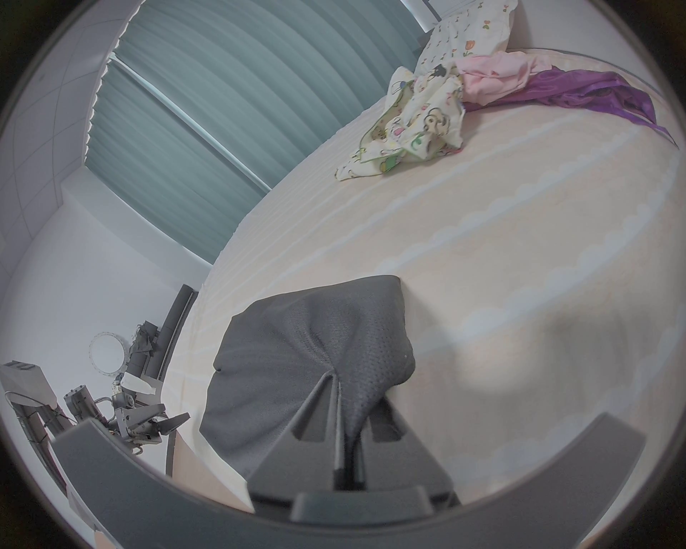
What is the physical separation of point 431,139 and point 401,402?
260 millimetres

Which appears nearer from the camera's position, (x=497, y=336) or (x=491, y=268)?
(x=497, y=336)

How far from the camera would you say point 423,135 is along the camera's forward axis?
17.0 centimetres

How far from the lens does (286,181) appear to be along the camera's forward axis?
989mm

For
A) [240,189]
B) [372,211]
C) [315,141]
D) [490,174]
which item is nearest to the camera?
[490,174]

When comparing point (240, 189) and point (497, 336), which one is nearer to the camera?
point (497, 336)

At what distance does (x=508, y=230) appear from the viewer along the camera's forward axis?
105mm

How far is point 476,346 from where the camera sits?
0.09m

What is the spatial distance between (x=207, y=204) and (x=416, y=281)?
2.23 metres

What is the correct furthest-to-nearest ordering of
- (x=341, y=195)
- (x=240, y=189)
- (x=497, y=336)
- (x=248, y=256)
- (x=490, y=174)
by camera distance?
(x=240, y=189) > (x=248, y=256) > (x=341, y=195) > (x=490, y=174) > (x=497, y=336)

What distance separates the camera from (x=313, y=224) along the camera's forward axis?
1.069ft

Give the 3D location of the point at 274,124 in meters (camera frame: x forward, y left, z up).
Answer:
(1.138, 0.522, 1.166)

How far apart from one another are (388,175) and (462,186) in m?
0.13

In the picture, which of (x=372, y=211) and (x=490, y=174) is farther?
(x=372, y=211)

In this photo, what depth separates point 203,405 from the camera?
0.25 meters

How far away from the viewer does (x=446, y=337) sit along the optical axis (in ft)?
0.34

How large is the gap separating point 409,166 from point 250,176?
170.2 cm

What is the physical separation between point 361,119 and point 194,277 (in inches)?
100.65

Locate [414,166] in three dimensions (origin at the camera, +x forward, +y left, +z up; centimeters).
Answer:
(22.3, -9.9, 14.9)

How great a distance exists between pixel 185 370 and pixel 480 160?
0.84 meters

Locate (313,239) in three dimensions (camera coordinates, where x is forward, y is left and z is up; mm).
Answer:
(293, 46, 57)

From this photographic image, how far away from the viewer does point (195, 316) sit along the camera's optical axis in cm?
70.0

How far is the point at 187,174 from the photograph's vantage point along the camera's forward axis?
1.33 meters
